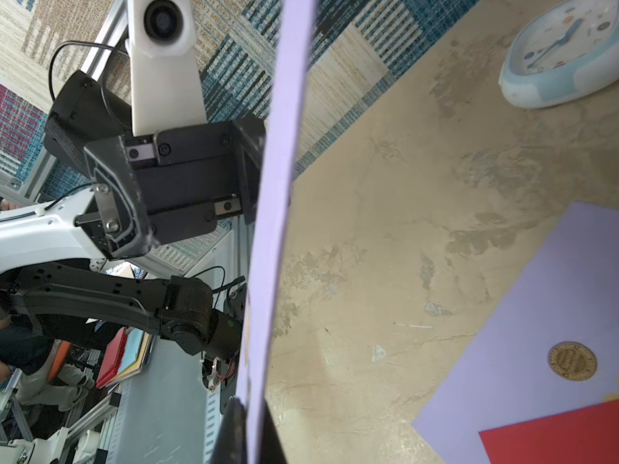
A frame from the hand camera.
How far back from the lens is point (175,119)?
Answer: about 19.4 cm
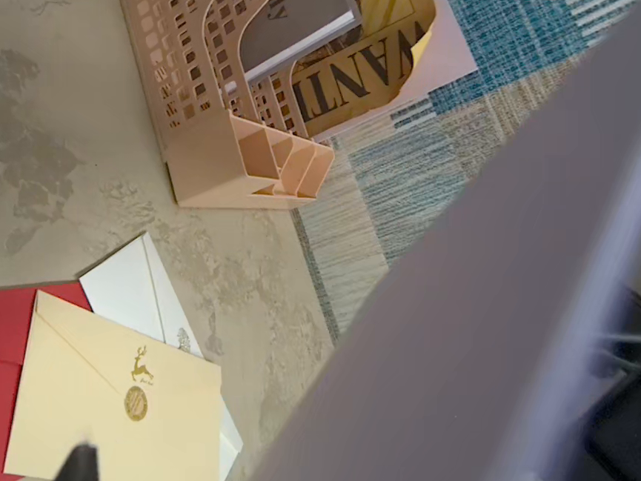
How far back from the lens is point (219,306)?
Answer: about 54.0 cm
